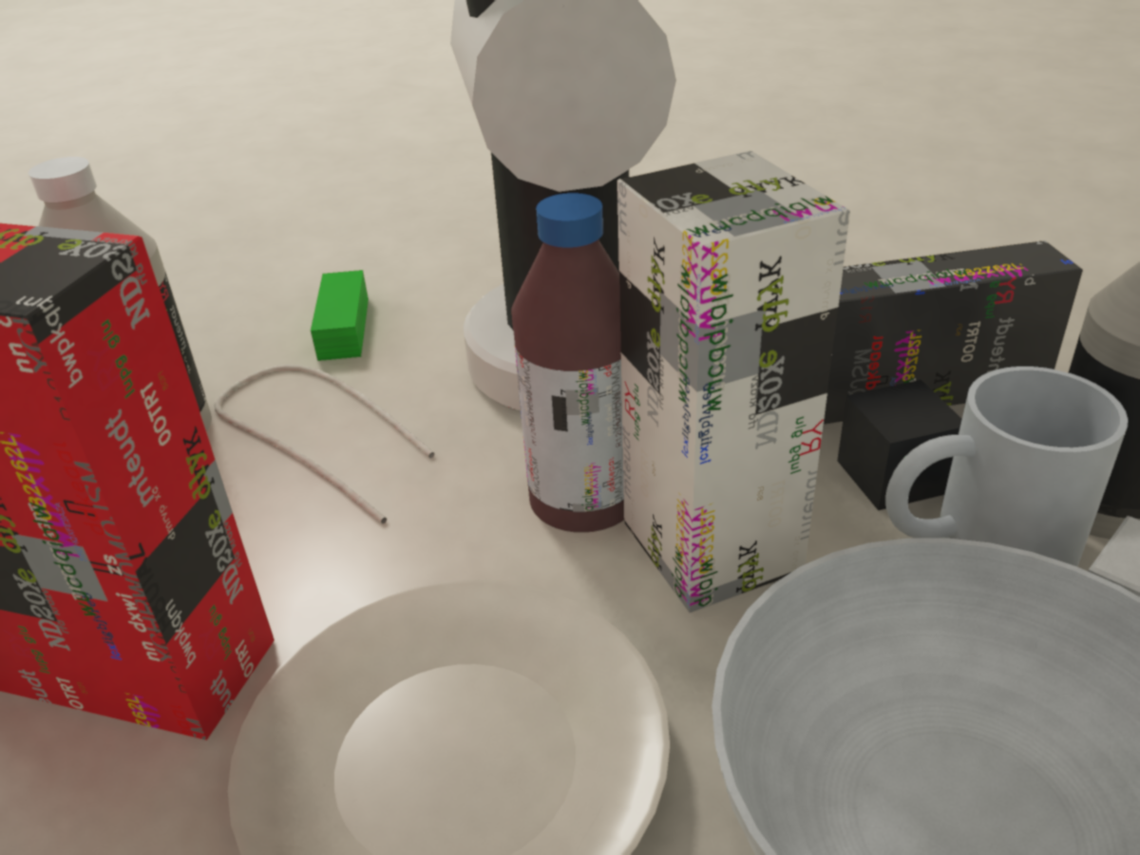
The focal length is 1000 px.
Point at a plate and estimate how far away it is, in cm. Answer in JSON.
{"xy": [454, 731], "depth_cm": 42.8}
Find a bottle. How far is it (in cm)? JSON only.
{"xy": [571, 370], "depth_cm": 47.1}
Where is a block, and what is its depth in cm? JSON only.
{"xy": [340, 315], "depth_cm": 68.3}
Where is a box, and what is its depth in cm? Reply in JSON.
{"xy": [949, 319], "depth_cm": 56.8}
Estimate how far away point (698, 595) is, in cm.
47.6
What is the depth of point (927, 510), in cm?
53.2
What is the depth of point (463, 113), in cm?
107.9
